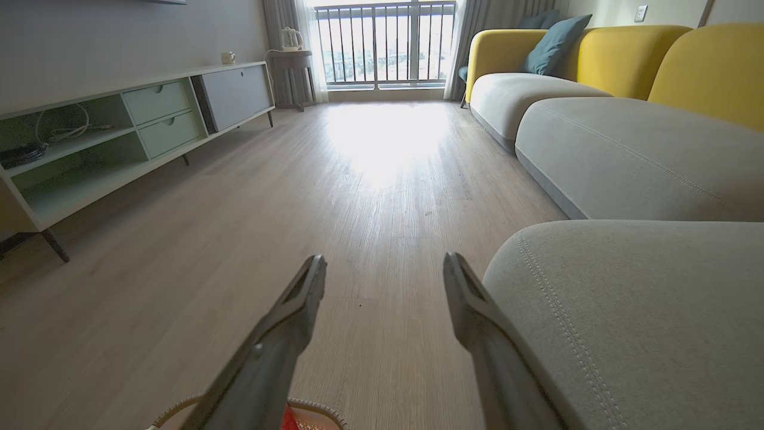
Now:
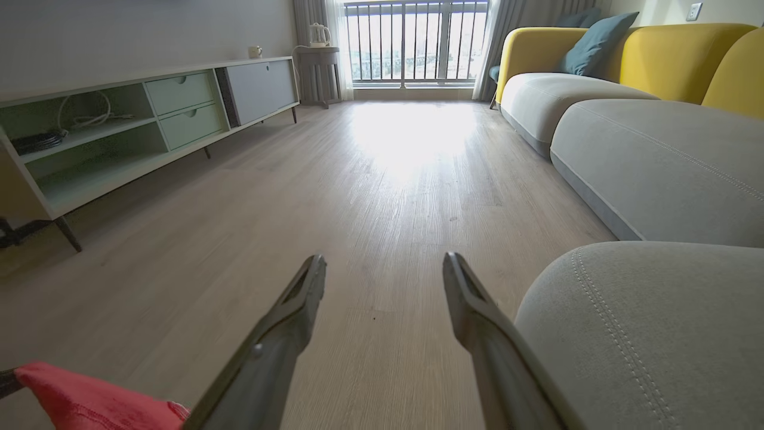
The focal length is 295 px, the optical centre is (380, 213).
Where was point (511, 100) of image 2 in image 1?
[479, 99]
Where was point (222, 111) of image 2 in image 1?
[200, 119]
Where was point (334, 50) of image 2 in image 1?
[307, 54]
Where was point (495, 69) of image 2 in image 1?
[464, 70]
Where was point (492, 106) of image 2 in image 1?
[462, 105]
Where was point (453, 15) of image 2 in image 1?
[422, 18]
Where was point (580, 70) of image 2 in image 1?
[541, 70]
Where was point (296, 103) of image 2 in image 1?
[271, 107]
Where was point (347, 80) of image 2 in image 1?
[320, 83]
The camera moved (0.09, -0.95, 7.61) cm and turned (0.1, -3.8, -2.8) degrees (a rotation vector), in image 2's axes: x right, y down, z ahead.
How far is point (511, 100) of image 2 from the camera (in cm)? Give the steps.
Same point in image 1: (479, 99)
Lens distortion: small
Without the rotation = (479, 99) rotated by (-0.1, 3.8, 2.8) degrees = (507, 102)
Disparity in x = 507 - 511 = -4 px, too small to triangulate
Depth by eye ≈ 208.5 cm
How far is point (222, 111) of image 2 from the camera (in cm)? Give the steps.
Same point in image 1: (200, 119)
Lens distortion: small
Without the rotation = (200, 119) rotated by (-0.1, 3.8, 2.8) degrees = (230, 115)
Disparity in x = 230 - 222 = 8 px, too small to triangulate
Depth by eye ≈ 163.1 cm
